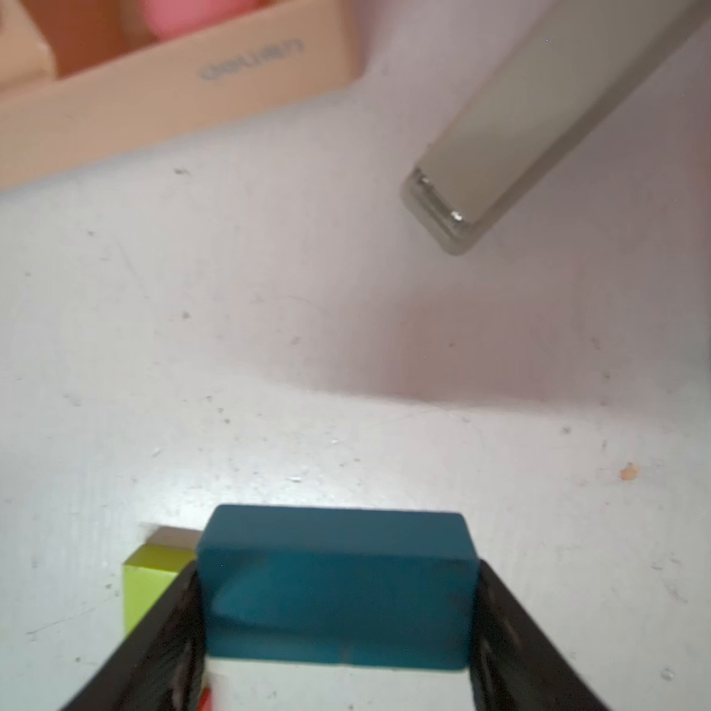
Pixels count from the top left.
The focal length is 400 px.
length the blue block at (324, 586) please 0.06 m
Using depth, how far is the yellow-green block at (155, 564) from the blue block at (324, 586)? 0.11 m
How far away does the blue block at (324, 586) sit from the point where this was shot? 0.08 m
